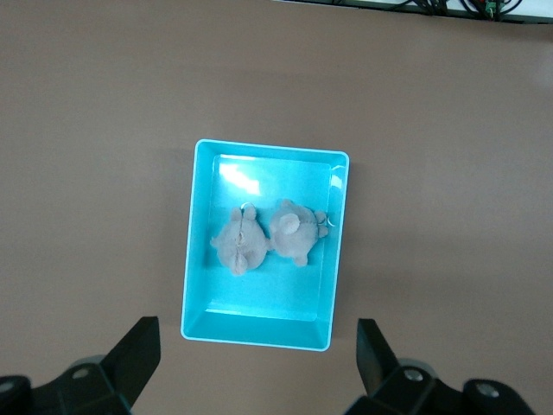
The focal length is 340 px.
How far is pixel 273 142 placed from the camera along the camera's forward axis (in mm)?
624

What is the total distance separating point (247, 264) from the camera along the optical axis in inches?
22.67

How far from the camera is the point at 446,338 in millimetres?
643

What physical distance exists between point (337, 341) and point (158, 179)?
0.46 metres

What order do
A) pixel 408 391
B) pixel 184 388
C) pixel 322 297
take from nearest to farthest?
1. pixel 408 391
2. pixel 322 297
3. pixel 184 388

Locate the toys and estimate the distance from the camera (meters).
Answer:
[240,244], 0.577 meters

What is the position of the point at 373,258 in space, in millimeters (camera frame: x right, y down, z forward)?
(179, 91, 635)

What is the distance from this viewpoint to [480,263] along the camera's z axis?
0.64 m

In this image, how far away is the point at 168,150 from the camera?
0.62 m

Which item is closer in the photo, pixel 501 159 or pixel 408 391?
pixel 408 391

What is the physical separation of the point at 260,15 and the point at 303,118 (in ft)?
0.67

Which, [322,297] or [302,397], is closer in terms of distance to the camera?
[322,297]

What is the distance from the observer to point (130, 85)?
61.5cm

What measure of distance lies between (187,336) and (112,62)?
19.99 inches

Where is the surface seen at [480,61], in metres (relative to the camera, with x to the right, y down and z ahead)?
(0.375, -0.278, 0.617)

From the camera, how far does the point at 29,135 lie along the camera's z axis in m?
0.62

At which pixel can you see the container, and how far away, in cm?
[259, 305], 63.9 cm

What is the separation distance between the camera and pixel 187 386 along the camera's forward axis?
0.65 m

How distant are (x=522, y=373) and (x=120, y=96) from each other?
932 millimetres
